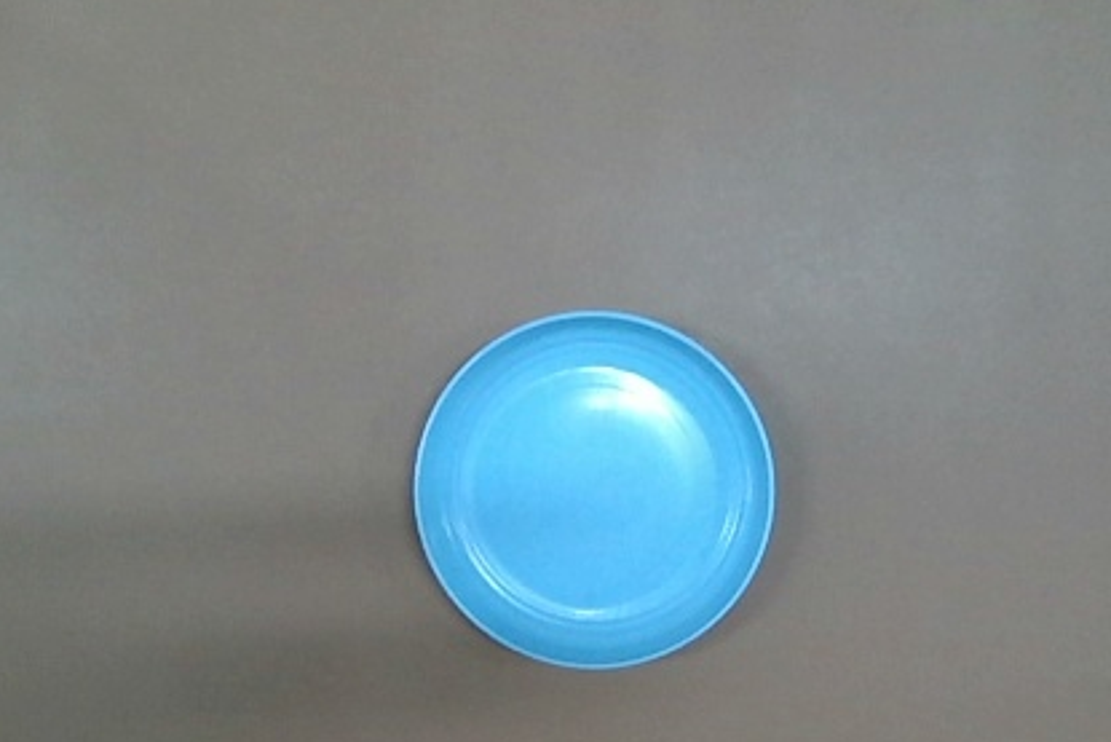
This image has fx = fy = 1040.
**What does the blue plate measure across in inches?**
7.8 in

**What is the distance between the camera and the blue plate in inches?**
23.0 in

